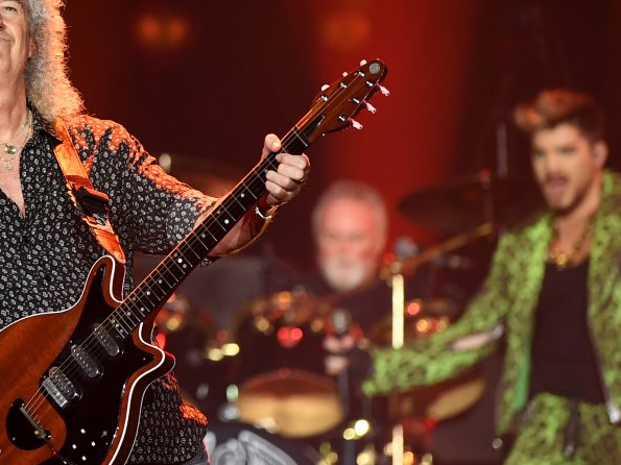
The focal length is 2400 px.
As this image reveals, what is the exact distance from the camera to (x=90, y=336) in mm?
5238

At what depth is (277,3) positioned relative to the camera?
16.1m

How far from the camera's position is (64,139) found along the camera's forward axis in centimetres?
579

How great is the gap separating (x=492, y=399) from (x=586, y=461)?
1.71 metres

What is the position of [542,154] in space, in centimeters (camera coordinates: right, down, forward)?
(139, -47, 1443)

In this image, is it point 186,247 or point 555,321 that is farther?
point 555,321

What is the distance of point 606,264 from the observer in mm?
13374

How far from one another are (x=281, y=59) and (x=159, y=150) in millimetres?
1048

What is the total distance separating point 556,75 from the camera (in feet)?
49.0

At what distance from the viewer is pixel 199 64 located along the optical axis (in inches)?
632

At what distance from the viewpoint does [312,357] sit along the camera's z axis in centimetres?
1375

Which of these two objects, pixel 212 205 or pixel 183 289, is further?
pixel 183 289

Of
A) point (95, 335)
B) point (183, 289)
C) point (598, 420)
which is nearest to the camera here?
point (95, 335)

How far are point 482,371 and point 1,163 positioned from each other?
8.94 m

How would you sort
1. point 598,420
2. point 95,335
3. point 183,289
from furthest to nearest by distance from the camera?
point 183,289 → point 598,420 → point 95,335

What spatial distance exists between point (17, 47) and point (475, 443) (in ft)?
30.7

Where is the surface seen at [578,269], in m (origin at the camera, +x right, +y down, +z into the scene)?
(1.51, 0.21, 13.56)

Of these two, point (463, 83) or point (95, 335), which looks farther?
point (463, 83)

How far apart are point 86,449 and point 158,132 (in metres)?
10.8

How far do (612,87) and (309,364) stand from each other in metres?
2.98

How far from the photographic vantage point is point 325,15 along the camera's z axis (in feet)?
52.7

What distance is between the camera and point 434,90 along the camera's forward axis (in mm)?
15859

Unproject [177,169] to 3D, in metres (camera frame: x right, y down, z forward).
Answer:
(-0.78, -0.37, 14.09)
